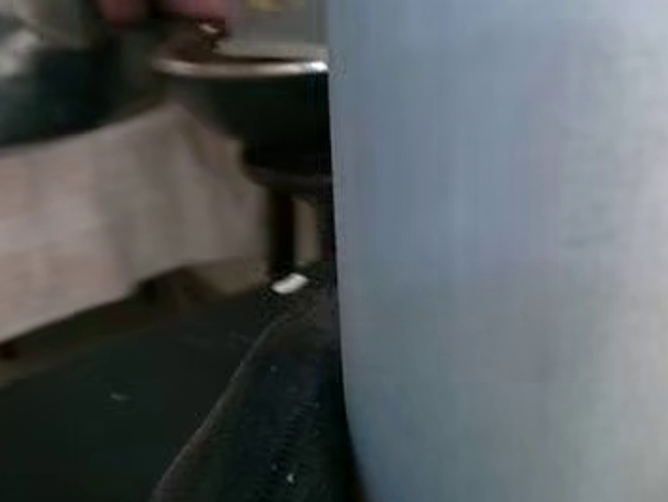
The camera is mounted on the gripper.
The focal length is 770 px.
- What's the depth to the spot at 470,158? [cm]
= 5.4
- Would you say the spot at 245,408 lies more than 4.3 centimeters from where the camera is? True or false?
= true
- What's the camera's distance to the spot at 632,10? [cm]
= 5.0
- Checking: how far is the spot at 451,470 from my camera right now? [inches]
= 2.4
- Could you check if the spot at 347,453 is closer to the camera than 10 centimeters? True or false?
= true
